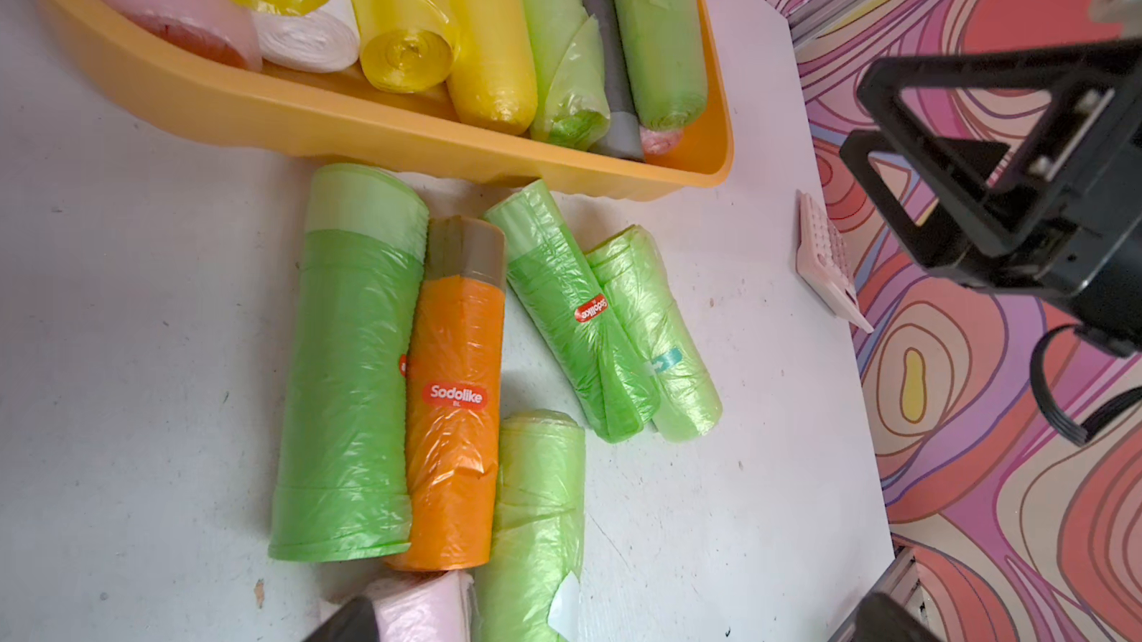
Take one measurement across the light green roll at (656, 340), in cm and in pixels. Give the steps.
Real size ≈ 13.4 cm
Edge pixels: (613, 236), (697, 436)
Size in pixels = √((697 − 613)² + (436 − 236)²) = 217 px
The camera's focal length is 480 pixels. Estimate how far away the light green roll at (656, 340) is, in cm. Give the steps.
Distance = focal length × real size / size in pixels = 480 × 13.4 / 217 = 29.6 cm
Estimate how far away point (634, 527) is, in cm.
32.3
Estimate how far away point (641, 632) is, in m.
0.312
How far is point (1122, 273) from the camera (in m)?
0.181
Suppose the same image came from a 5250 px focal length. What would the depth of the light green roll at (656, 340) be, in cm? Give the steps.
Distance = focal length × real size / size in pixels = 5250 × 13.4 / 217 = 324.2 cm
